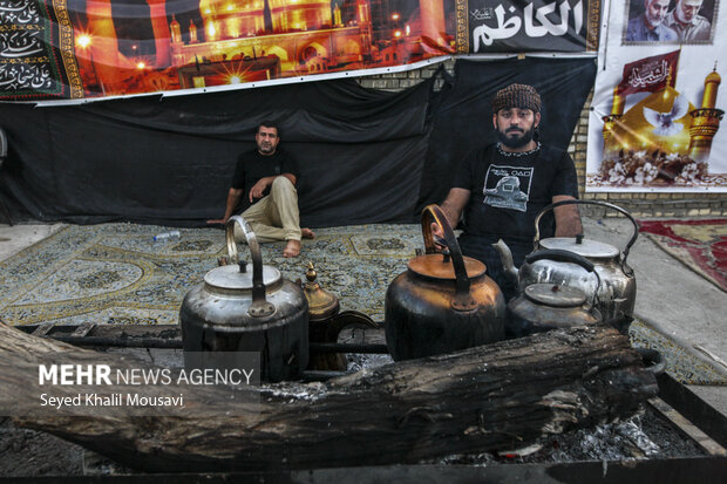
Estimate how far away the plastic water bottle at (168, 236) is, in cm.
528.1
